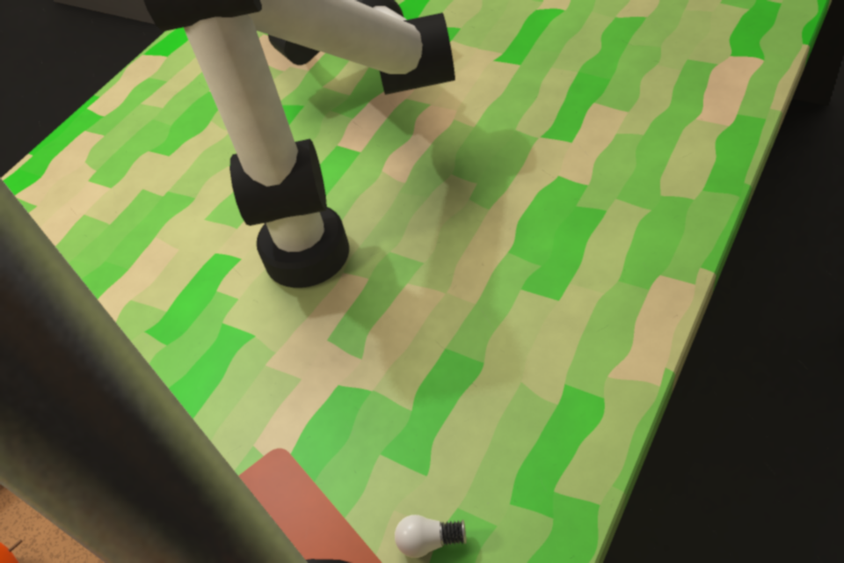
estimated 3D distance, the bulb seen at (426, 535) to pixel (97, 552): 347 millimetres
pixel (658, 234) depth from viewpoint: 737 millimetres
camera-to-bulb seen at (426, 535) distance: 564 millimetres
